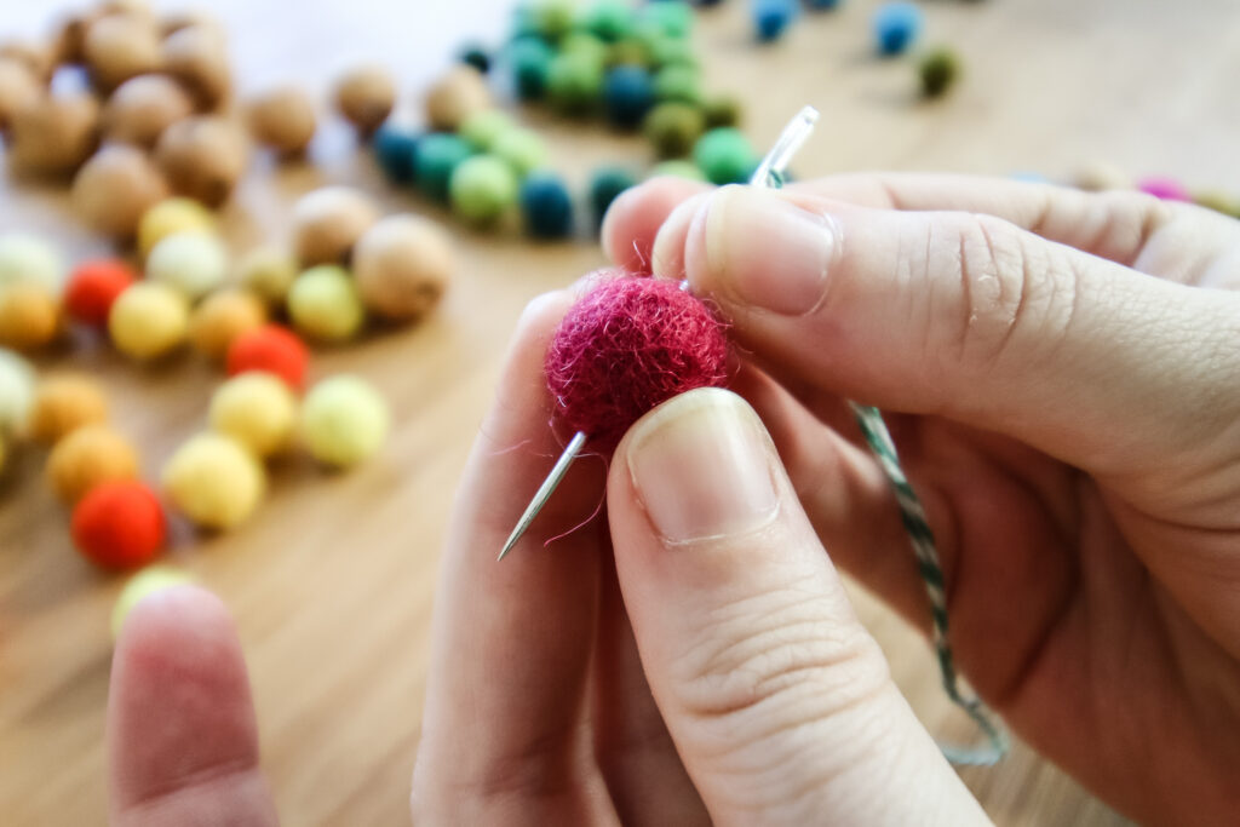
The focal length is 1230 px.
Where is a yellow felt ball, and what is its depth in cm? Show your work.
Position in the image: (214, 481)
Opposite edges: (167, 461), (259, 500)
Span in the image = sqrt((259 - 167)^2 + (500 - 461)^2) = 100 px
Actual span ≈ 1.8 cm
Depth = focal length * actual span / span in the image = 1230 * 1.8 / 100 = 22.1 cm
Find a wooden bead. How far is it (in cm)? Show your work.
Position in the image: (403, 266)
Opposite edges: (379, 315), (425, 218)
Span in the image = sqrt((425 - 379)^2 + (315 - 218)^2) = 107 px
Actual span ≈ 2.1 cm
Depth = focal length * actual span / span in the image = 1230 * 2.1 / 107 = 24.1 cm
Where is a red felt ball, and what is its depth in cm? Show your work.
Position in the image: (631, 354)
Opposite edges: (552, 397), (710, 310)
Span in the image = sqrt((710 - 552)^2 + (397 - 310)^2) = 180 px
Actual span ≈ 2.2 cm
Depth = focal length * actual span / span in the image = 1230 * 2.2 / 180 = 15.0 cm
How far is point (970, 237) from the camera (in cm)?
15.6
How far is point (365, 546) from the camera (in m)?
0.220
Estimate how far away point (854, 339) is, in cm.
16.0
